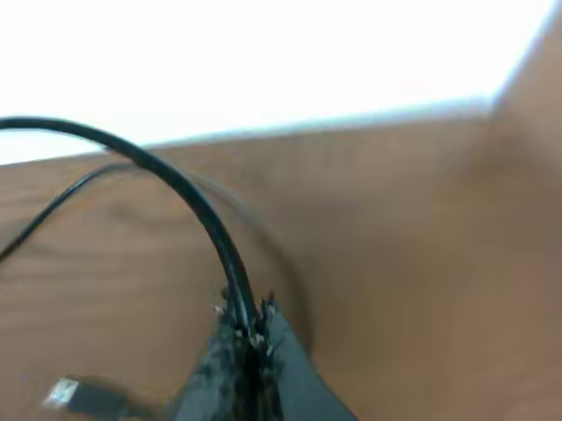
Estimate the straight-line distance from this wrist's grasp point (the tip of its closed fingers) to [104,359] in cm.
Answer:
16.5

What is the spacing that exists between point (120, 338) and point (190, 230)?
0.09 meters

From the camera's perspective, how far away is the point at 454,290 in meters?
0.28

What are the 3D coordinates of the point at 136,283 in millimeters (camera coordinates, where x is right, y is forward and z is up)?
(-98, 249, -50)

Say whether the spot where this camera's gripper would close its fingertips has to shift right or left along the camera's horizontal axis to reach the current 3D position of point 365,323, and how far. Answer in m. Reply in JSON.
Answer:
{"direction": "right", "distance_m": 0.065}

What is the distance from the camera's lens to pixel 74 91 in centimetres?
26.8

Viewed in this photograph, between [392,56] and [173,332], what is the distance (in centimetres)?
28.9

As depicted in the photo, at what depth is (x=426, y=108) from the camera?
16.02 inches

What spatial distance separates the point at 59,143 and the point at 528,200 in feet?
1.31

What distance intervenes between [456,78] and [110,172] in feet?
1.11

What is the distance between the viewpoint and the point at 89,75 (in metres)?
0.26

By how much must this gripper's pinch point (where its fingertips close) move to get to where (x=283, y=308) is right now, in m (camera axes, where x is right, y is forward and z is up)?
(0.012, 0.159, -0.030)

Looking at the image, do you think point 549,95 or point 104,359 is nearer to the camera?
point 104,359

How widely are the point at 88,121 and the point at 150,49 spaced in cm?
7.9

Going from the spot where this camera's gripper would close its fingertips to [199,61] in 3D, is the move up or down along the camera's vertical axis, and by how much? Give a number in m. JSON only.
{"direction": "up", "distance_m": 0.149}

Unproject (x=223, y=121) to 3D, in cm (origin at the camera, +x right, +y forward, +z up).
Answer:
(-5.2, 33.5, 8.0)

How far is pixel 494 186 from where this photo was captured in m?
0.35

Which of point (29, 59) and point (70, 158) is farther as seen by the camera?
point (70, 158)

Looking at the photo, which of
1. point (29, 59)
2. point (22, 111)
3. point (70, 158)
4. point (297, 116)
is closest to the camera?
point (29, 59)

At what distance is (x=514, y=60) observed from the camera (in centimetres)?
39.2

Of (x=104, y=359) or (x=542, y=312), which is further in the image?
(x=542, y=312)

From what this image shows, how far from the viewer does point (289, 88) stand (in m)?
0.33

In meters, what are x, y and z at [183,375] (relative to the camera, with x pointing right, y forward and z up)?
(-0.058, 0.218, -0.097)

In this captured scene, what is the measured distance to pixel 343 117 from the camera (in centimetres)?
38.0

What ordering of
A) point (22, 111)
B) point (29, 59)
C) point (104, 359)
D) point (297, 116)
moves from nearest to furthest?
1. point (104, 359)
2. point (29, 59)
3. point (22, 111)
4. point (297, 116)

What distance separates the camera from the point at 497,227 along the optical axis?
32.0cm

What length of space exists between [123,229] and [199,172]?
0.265 feet
